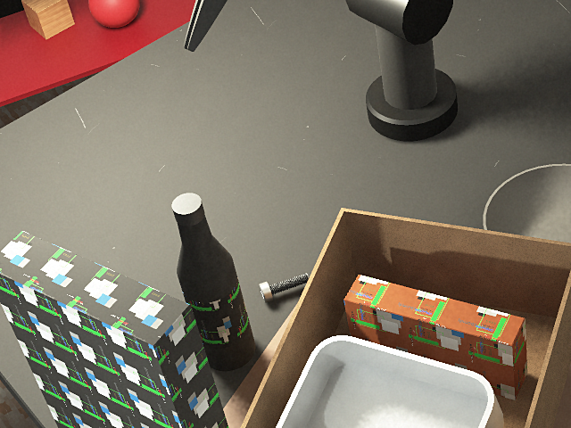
the bolt at (281, 286) camera range: 1.5m.
the box at (441, 331) distance from lens: 1.4m.
deeper of the bottle at (211, 288) and pixel (60, 28): Pixel (60, 28).
farther object (pixel (306, 269) | pixel (561, 4)): Pixel (561, 4).
